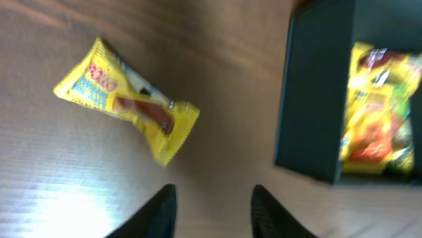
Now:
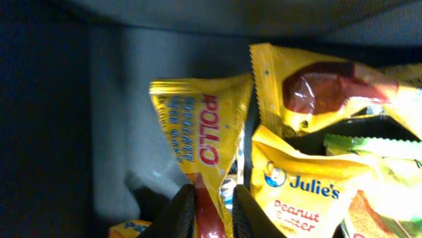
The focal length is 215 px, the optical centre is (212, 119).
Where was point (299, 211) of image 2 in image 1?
[372, 106]
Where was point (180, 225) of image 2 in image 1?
on the gripper
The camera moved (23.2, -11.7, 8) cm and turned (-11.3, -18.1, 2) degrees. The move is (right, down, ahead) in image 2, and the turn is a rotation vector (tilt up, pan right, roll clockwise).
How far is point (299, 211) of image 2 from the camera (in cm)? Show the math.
In image 1: (372, 106)
Lens distortion: small
Corrected for the turn = (372, 106) rotated by (11.3, 18.1, -2) degrees = (527, 38)
Parallax in x = 527 - 299 = 228 px
Pixels from centre = 527 - 212 = 315 px
Depth = (focal length · move right - pixels from centre · move ahead) / parallax = (215 · 23.2 - 315 · 8) / 228 = (4988 - 2520) / 228 = 2468 / 228 = 10.8 cm
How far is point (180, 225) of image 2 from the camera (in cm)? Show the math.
In image 1: it moves with the camera, so can't triangulate
Depth ≈ 6.7 cm
